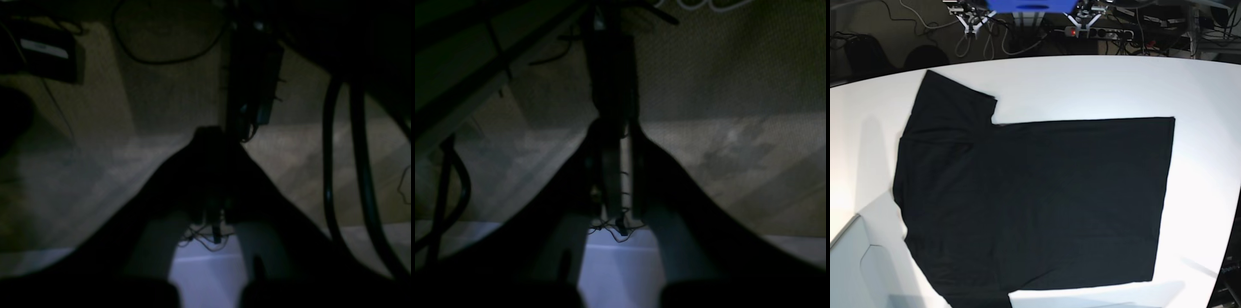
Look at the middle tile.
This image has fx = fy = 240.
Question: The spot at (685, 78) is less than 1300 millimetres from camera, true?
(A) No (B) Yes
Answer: B

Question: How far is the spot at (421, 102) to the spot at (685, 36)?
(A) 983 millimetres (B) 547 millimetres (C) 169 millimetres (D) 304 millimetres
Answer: B

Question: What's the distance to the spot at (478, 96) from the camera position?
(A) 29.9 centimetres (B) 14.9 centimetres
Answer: B

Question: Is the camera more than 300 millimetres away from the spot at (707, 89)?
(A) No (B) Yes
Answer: B

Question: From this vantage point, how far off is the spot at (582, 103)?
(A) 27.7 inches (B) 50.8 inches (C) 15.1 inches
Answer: A

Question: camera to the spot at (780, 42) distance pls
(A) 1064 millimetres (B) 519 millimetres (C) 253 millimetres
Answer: B

